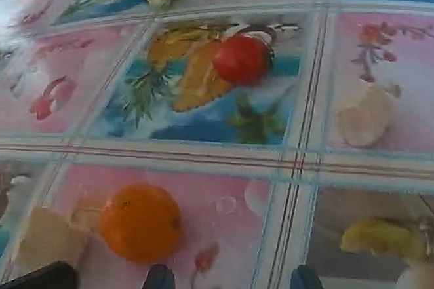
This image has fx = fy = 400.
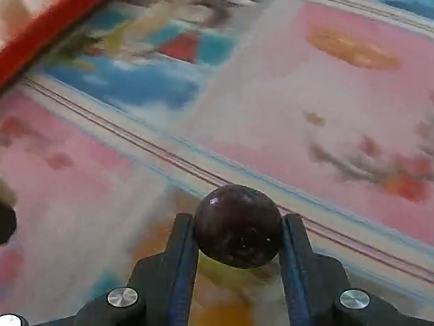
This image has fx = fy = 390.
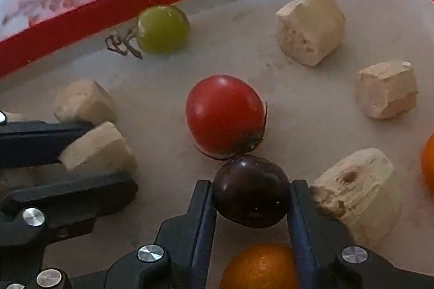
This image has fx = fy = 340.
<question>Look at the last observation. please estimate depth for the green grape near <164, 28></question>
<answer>155 millimetres or so.</answer>
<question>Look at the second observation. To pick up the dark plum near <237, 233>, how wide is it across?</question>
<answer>26 millimetres wide.</answer>
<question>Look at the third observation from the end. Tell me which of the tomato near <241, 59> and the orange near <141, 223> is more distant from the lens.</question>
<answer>The tomato is further away.</answer>
